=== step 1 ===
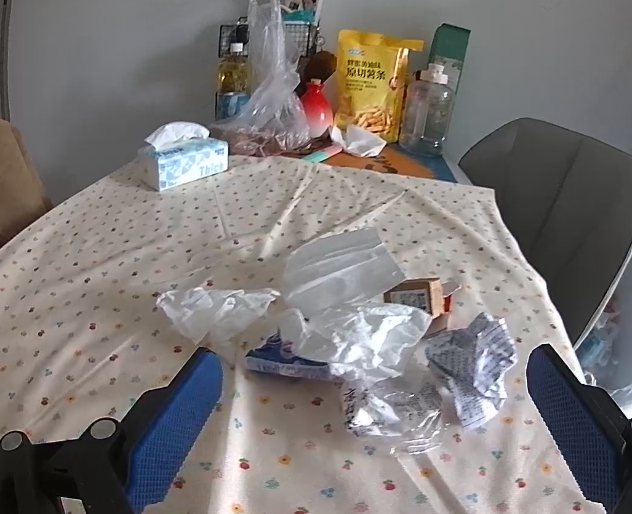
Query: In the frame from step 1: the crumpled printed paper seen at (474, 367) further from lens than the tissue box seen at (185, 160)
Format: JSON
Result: {"result": false}
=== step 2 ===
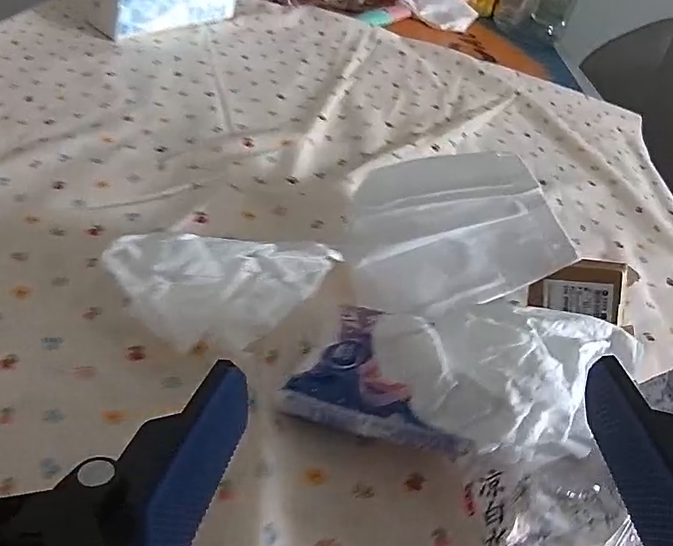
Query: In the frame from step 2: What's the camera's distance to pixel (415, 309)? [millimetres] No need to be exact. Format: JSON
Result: {"result_mm": 232}
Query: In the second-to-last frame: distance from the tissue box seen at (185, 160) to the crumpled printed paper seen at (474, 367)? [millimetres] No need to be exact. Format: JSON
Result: {"result_mm": 518}
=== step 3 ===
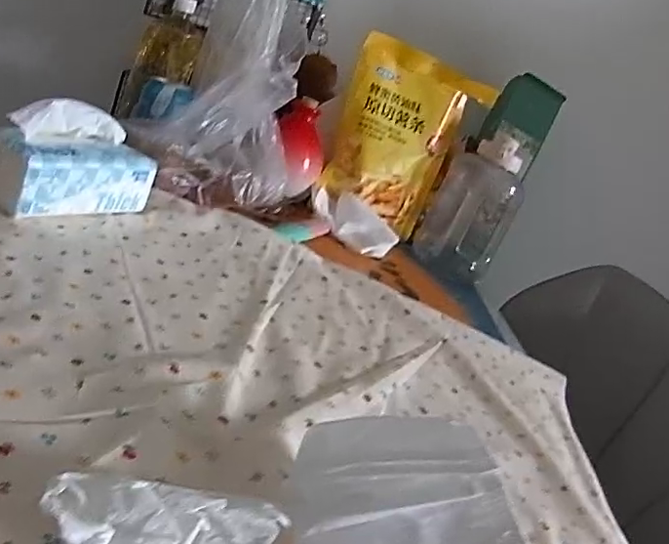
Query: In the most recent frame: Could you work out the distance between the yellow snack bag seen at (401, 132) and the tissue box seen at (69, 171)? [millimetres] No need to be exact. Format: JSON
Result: {"result_mm": 515}
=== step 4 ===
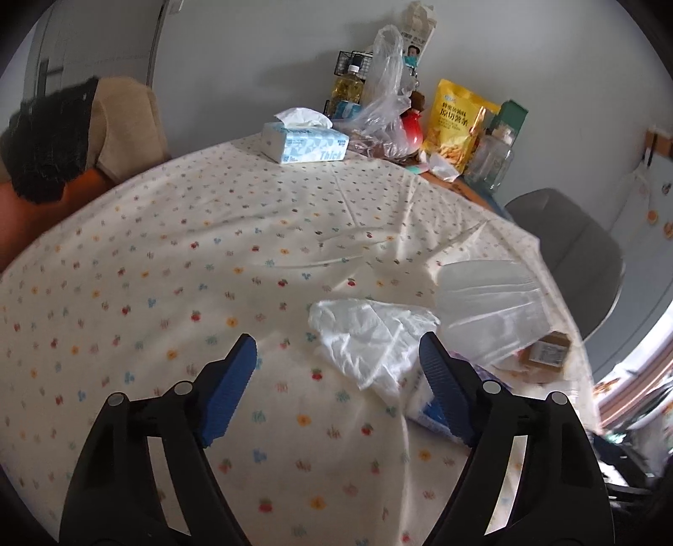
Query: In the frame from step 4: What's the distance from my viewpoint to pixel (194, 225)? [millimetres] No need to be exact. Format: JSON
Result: {"result_mm": 225}
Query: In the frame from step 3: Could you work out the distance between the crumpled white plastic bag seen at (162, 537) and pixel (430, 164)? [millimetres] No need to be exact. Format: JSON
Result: {"result_mm": 777}
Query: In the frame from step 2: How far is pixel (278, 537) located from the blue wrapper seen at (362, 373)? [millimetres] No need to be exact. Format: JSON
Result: {"result_mm": 67}
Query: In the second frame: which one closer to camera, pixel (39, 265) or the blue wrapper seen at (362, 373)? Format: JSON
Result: {"result": "blue wrapper seen at (362, 373)"}
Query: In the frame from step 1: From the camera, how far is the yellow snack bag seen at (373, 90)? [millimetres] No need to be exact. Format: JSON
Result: {"result_mm": 842}
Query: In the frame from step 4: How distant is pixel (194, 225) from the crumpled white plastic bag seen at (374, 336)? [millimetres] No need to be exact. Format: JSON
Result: {"result_mm": 198}
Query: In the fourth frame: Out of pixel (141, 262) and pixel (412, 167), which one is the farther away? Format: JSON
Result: {"result": "pixel (412, 167)"}
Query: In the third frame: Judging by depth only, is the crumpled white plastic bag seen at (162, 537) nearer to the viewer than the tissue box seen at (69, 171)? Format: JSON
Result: {"result": true}
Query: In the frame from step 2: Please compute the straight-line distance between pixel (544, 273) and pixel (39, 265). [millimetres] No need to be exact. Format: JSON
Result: {"result_mm": 237}
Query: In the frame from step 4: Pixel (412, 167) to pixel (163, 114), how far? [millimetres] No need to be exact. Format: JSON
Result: {"result_mm": 1477}
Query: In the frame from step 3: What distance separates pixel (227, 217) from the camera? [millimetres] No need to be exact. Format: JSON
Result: {"result_mm": 606}
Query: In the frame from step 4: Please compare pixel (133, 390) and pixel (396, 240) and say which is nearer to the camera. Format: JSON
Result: {"result": "pixel (133, 390)"}
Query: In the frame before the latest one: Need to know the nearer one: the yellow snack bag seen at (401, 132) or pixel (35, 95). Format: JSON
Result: {"result": "yellow snack bag seen at (401, 132)"}
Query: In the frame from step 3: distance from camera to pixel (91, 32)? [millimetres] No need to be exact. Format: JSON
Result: {"result_mm": 1021}
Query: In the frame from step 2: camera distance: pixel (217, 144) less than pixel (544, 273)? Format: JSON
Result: {"result": false}
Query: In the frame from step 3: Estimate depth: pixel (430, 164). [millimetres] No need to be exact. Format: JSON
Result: {"result_mm": 886}
